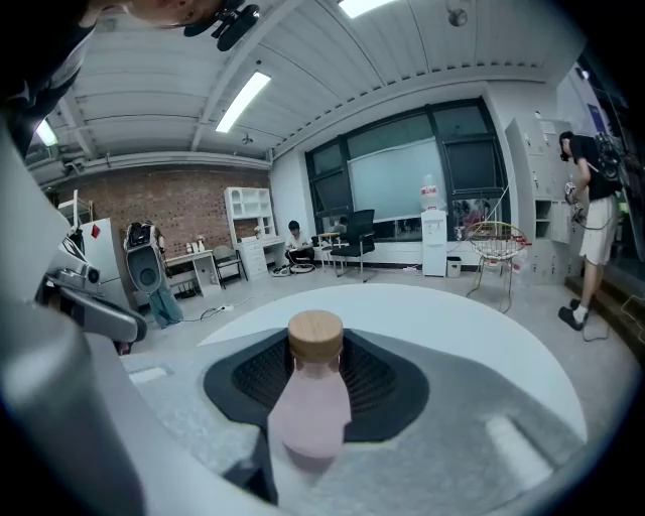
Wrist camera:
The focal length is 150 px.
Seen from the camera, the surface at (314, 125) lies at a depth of 2.46 meters.
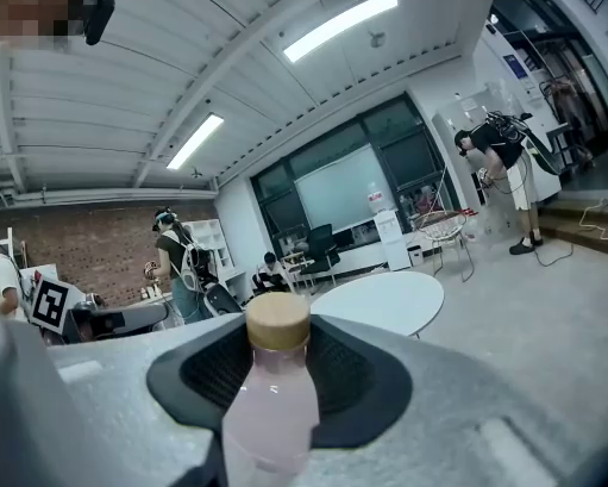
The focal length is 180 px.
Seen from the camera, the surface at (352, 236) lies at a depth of 3.30 meters.
